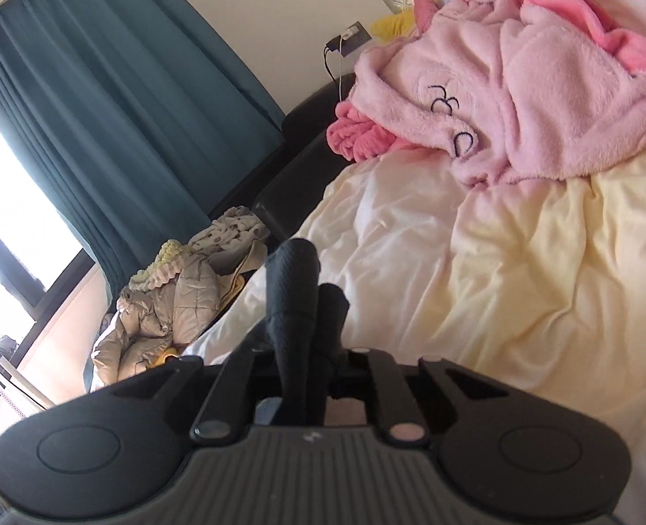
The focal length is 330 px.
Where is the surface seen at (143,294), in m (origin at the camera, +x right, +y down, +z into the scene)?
(-0.541, 0.100, 0.889)

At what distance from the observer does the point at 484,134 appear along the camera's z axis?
0.32 m

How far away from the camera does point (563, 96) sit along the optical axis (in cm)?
19.5

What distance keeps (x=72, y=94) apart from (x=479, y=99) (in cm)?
155.8

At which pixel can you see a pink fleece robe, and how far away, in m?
[516, 84], 0.232 m

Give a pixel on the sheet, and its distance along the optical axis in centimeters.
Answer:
[516, 282], 19.8 centimeters

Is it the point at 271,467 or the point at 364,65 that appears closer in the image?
the point at 271,467

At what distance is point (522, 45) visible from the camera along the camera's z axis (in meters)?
0.21

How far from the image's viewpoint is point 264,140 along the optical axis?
1581 millimetres

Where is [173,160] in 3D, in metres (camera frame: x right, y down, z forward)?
(-0.664, -0.457, 1.312)

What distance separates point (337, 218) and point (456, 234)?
171 millimetres

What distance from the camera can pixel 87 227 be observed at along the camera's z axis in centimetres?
105.1

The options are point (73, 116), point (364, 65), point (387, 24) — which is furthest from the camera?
point (73, 116)

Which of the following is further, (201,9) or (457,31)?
(201,9)

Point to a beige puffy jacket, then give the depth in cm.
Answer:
[164,308], 89.3 cm

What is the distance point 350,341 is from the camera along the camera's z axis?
25.1cm

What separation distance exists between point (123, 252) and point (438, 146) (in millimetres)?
1244

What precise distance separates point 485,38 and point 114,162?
1.39 m

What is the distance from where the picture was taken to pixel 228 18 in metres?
1.22

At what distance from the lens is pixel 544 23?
7.52 inches
